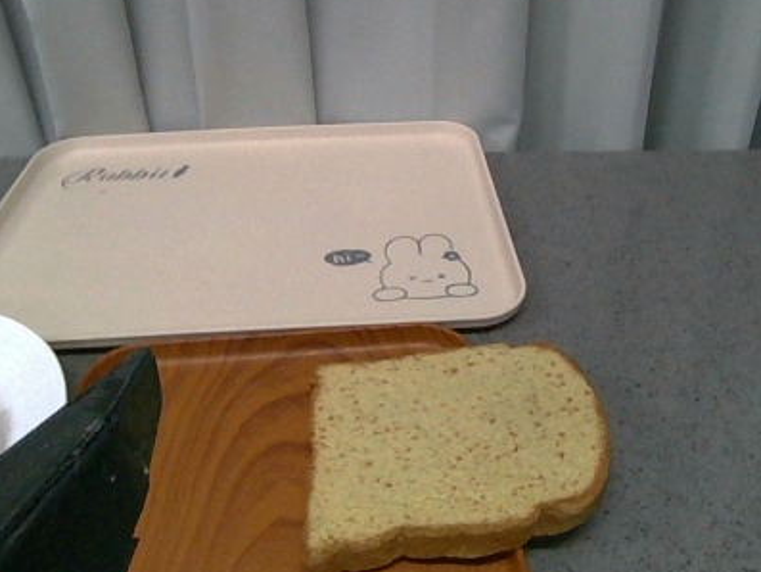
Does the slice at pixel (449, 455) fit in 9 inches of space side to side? yes
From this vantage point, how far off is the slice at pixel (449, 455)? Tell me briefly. The slice at pixel (449, 455) is at a depth of 13.9 inches.
